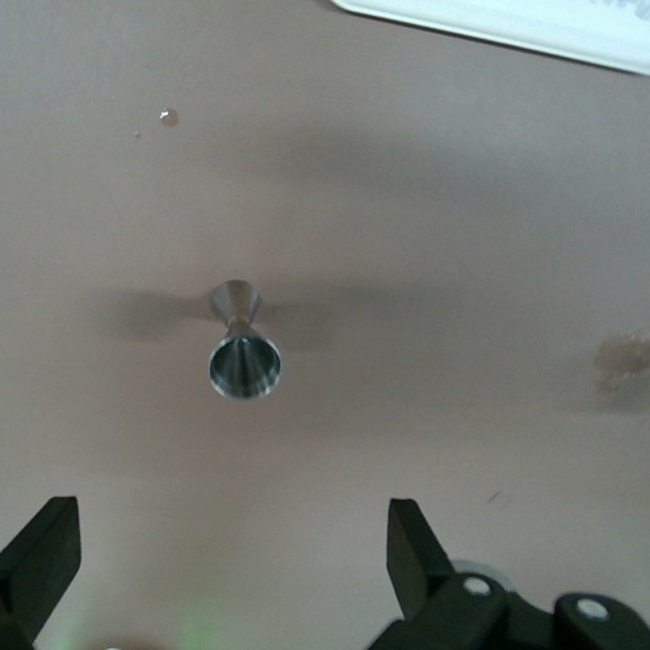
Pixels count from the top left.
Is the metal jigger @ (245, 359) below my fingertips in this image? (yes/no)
No
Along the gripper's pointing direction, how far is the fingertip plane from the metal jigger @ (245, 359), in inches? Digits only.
7.1
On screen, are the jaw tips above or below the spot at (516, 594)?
Above
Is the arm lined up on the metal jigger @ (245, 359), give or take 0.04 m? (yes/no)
Yes
